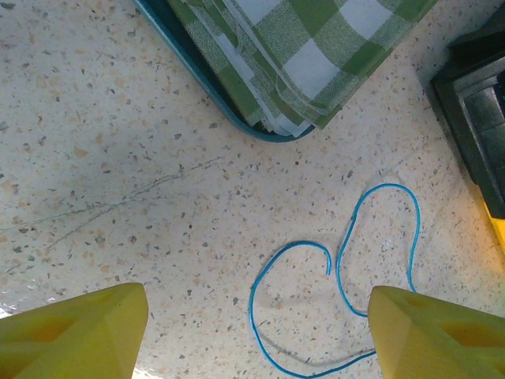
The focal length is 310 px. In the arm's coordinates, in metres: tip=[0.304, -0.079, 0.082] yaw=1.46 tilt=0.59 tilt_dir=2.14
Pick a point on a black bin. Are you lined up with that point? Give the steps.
Black bin: pixel (473, 118)
Going straight down, the gripper lands at: (191, 241)
Offset right in the picture: about 0.171 m
Offset up in the picture: about 0.067 m
Picture right, in the arm's axes = (cos(yaw), sin(yaw)) = (cos(1.46), sin(1.46)) = (0.111, 0.994)
Picture up, in the arm's axes = (-sin(yaw), cos(yaw)) = (-0.994, 0.111)
Move = offset right * picture right + offset up * picture up = 0.171 * (0.111, 0.994) + 0.067 * (-0.994, 0.111) = (-0.048, 0.177) m
Goal = tip + move = (0.304, -0.079) + (-0.048, 0.177) = (0.256, 0.098) m
Length of the move = sqrt((-0.048)^2 + 0.177^2) = 0.183 m
Lined up (within 0.02 m)? 0.183 >= 0.02, so no
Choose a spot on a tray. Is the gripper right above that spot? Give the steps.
Tray: pixel (213, 91)
Going straight down, the gripper lands at: (191, 241)
Offset right in the picture: about 0.007 m
Offset up in the picture: about 0.073 m
Picture right, in the arm's axes = (cos(yaw), sin(yaw)) = (cos(1.46), sin(1.46)) = (0.111, 0.994)
Picture up, in the arm's axes = (-sin(yaw), cos(yaw)) = (-0.994, 0.111)
Move = offset right * picture right + offset up * picture up = 0.007 * (0.111, 0.994) + 0.073 * (-0.994, 0.111) = (-0.072, 0.015) m
Goal = tip + move = (0.304, -0.079) + (-0.072, 0.015) = (0.232, -0.064) m
Length of the move = sqrt((-0.072)^2 + 0.015^2) = 0.074 m
Lined up (within 0.02 m)? 0.074 >= 0.02, so no
